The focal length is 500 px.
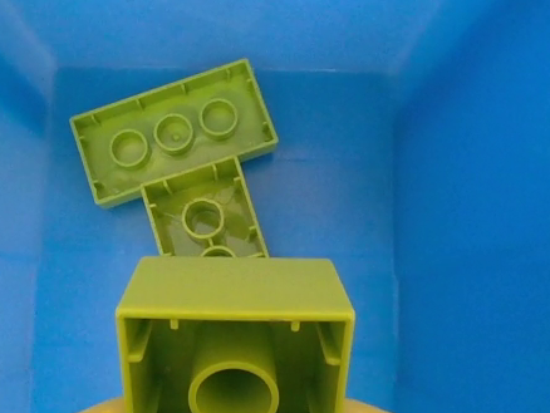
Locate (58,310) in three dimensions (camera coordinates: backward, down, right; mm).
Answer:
(-163, 36, -75)

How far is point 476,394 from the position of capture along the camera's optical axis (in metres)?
0.121

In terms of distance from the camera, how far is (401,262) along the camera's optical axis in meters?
0.172

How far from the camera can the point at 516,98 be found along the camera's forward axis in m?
0.113

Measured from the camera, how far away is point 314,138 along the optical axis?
181 mm

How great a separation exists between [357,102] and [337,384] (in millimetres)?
134

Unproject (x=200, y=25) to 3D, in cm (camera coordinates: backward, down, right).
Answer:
(-15.4, -5.5, -2.3)

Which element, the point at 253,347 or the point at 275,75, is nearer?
the point at 253,347

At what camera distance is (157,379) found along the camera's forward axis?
7.3cm

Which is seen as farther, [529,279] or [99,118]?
[99,118]

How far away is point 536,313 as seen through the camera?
0.328ft

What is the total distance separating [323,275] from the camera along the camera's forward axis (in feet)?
0.245

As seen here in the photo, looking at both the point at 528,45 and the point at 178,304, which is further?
the point at 528,45

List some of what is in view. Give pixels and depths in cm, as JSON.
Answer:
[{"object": "lime green brick", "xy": [235, 357], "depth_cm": 6.5}]

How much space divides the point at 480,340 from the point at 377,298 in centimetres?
5.3

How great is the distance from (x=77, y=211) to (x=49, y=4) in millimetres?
67

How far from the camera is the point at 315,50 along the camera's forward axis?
0.168 meters

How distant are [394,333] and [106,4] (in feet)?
0.454
